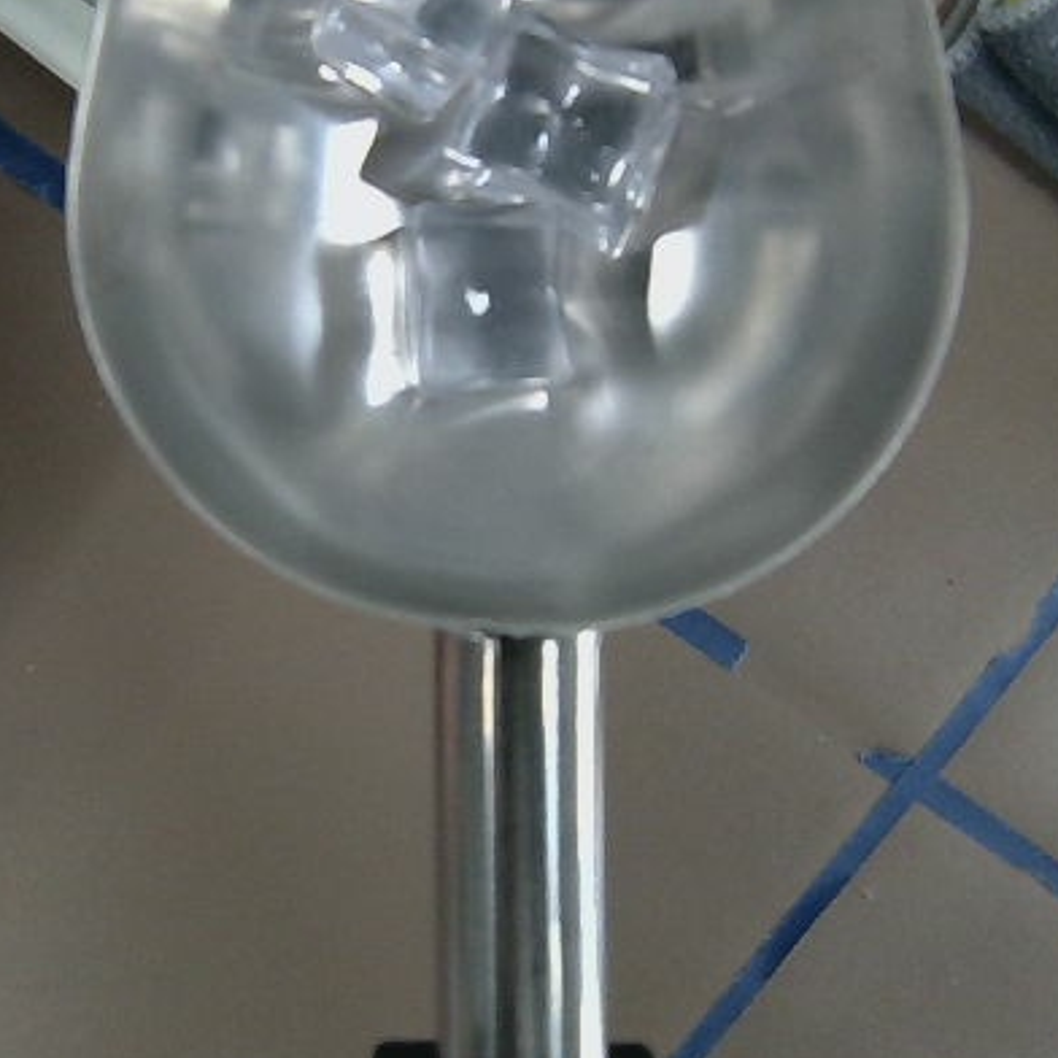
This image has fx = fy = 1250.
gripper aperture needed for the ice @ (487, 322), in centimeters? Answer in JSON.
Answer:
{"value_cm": 1.7}
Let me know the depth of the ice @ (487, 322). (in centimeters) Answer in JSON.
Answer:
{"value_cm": 13.8}
